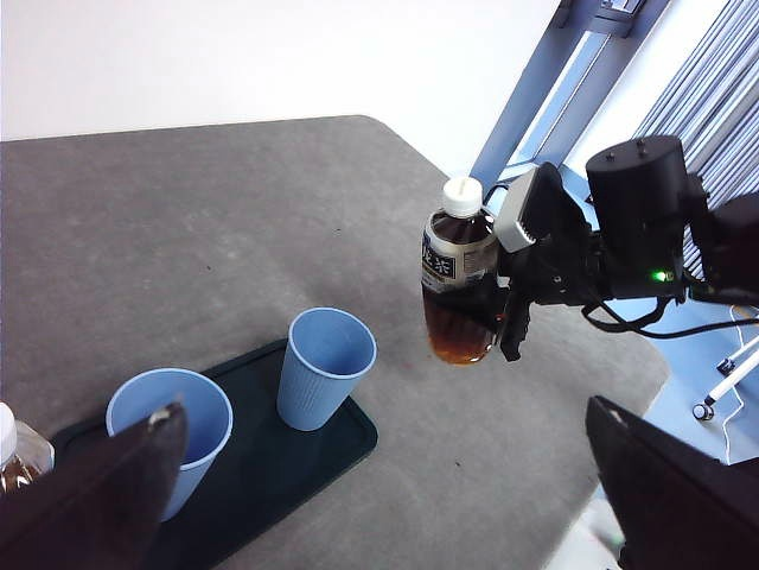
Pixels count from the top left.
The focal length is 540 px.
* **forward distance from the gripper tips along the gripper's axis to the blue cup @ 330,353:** 39.0 centimeters
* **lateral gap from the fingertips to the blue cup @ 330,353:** left by 6.1 centimeters
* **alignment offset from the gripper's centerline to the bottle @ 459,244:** right by 6.1 centimeters / down by 5.9 centimeters
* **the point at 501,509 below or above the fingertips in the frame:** below
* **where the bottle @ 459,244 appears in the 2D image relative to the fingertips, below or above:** above
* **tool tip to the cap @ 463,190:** 35.4 centimeters
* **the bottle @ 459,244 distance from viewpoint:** 46.8 centimeters
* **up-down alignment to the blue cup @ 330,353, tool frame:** down by 18.8 centimeters
